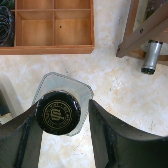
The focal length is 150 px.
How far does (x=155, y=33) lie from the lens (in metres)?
0.238

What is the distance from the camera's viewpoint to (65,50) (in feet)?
1.117

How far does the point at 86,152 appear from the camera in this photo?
0.364 m

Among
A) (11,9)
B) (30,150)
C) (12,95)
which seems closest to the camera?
(30,150)

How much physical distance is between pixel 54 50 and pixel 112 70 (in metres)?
0.151

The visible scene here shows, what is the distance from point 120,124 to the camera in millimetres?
90

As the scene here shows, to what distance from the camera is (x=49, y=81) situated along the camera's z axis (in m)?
0.177

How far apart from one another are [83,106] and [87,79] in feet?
0.674

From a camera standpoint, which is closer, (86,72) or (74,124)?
(74,124)

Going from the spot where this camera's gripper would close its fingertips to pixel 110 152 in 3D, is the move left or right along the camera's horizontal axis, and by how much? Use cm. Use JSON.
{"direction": "right", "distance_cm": 3.0}

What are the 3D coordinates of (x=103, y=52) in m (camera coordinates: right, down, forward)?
(0.047, -0.077, 0.384)

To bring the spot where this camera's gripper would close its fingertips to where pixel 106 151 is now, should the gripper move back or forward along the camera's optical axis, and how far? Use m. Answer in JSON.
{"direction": "back", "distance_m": 0.064}

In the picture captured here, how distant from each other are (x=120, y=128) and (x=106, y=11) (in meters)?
0.374

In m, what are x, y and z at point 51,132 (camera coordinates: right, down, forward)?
(-0.021, 0.031, 0.096)

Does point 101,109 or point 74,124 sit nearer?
point 74,124

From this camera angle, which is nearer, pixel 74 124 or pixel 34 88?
pixel 74 124

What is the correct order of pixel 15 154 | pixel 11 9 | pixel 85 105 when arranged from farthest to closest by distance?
pixel 11 9 → pixel 85 105 → pixel 15 154

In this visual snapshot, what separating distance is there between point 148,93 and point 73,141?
219 millimetres

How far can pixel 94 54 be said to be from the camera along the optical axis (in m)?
0.382

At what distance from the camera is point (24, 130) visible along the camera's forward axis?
0.254ft

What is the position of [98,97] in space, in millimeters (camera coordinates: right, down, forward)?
(34, 32, 376)

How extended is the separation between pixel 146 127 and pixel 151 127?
13 mm

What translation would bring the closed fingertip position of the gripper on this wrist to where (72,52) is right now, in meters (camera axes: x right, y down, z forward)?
(-0.012, -0.095, 0.216)

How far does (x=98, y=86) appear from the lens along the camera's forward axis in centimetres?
37.7

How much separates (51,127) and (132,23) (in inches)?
13.03

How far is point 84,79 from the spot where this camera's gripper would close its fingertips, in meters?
0.229

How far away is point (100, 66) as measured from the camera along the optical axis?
1.251ft
